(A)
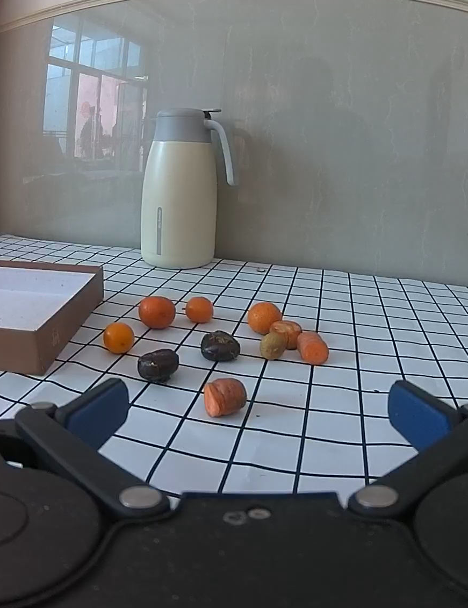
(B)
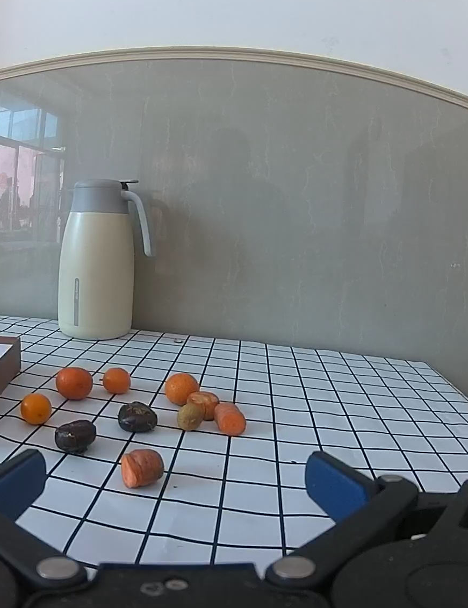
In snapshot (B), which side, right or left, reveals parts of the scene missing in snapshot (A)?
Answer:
Right.
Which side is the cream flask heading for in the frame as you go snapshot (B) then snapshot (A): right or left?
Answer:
Right.
